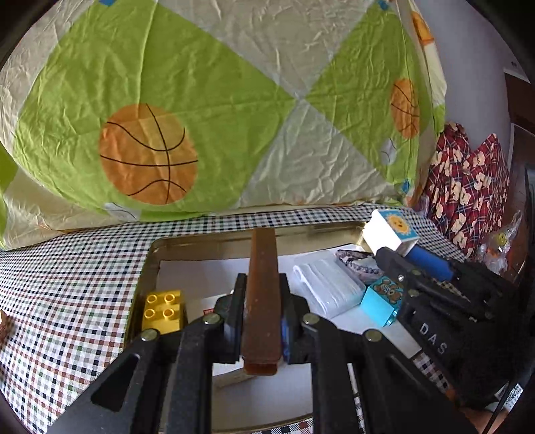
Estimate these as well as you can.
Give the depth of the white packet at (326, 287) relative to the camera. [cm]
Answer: 20 cm
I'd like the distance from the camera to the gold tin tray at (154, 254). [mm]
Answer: 205 mm
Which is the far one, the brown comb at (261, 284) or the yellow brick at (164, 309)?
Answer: The yellow brick
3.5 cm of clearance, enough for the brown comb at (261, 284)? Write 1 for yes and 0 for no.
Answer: 1
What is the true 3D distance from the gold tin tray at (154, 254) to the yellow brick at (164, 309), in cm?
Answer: 9 cm
